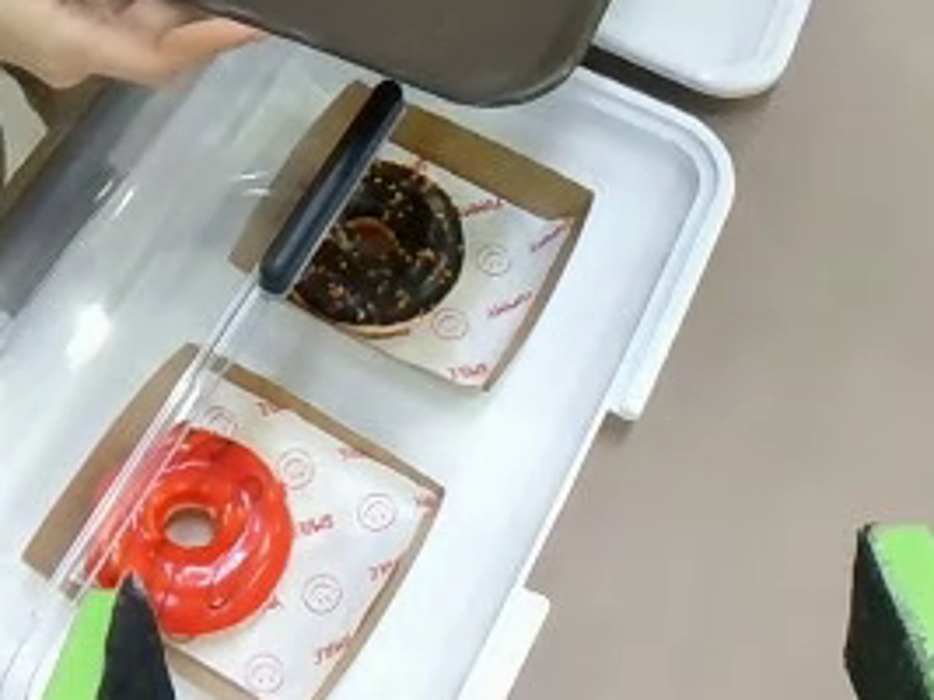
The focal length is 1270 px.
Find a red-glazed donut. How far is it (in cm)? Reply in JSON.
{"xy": [204, 589], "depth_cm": 54.0}
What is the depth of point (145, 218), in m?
0.669
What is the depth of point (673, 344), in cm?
67.6
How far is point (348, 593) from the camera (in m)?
0.556
